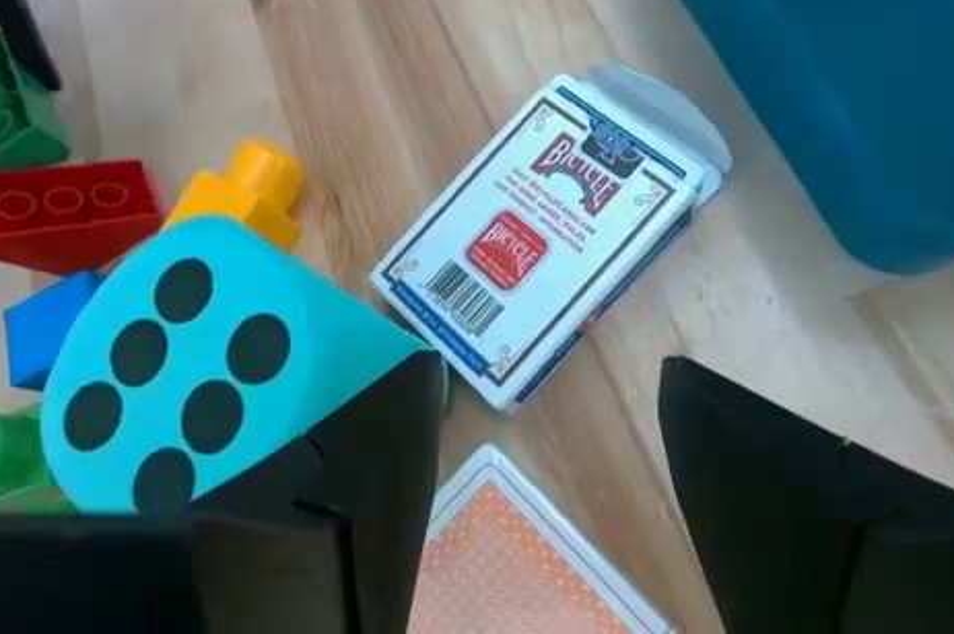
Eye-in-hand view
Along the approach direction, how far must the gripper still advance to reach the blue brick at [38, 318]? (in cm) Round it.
Around 12cm forward.
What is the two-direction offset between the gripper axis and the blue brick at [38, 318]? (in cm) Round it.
Move 17cm left and 5cm down.
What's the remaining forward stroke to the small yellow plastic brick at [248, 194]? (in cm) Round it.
That'd be 13cm.
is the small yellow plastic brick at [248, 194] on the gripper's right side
No.
